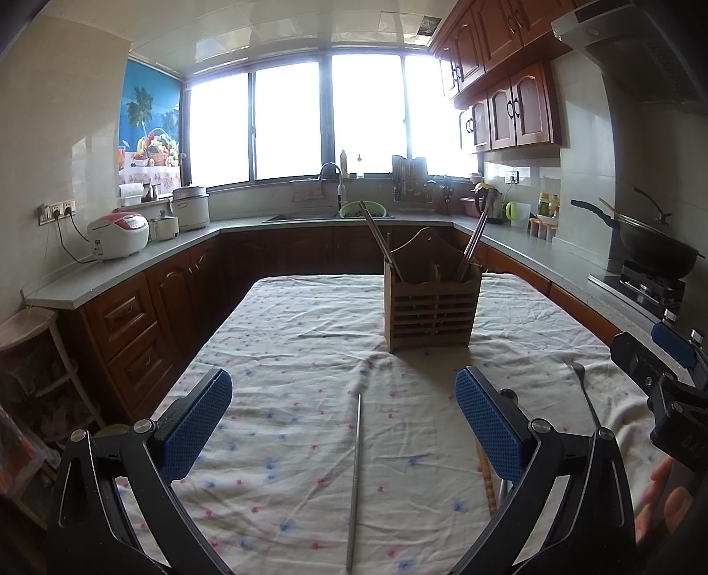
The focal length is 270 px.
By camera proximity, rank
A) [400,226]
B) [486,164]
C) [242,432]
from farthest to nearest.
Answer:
[486,164] > [400,226] > [242,432]

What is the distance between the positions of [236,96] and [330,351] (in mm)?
2447

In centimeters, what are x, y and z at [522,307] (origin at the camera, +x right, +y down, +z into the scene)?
(41.1, 3.9, 52.0)

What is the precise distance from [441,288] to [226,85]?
8.474ft

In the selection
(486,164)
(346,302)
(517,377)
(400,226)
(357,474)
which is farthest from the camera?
(486,164)

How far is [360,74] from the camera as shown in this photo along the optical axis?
1.750m

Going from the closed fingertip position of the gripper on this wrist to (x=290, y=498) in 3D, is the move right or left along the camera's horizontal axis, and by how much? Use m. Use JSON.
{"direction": "left", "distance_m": 0.045}

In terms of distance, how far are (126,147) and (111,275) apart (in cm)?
122.4

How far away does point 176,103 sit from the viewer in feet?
5.501

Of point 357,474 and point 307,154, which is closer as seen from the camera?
point 357,474

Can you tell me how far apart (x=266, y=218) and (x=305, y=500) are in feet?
6.108

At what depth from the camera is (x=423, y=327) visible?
400 millimetres

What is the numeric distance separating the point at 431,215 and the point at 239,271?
4.129ft

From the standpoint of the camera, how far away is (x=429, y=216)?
160.5 centimetres

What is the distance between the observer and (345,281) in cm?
70.5

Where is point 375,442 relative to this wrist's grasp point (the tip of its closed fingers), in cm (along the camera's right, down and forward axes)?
(3.7, 12.5, 12.5)

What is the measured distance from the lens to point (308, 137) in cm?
197.8

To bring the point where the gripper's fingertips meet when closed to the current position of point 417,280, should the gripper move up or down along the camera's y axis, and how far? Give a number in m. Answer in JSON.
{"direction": "up", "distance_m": 0.050}

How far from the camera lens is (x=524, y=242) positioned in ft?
3.087

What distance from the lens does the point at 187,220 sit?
1524mm

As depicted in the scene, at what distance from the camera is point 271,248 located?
155.3cm

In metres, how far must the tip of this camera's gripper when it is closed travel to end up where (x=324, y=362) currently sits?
0.273

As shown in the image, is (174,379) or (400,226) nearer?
(174,379)

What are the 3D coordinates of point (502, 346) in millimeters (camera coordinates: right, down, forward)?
(273, 94, 398)

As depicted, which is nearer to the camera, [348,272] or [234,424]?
[234,424]

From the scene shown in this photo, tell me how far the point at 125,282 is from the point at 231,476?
914 mm

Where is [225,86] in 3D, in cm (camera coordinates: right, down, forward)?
(-103.1, -182.1, 178.0)
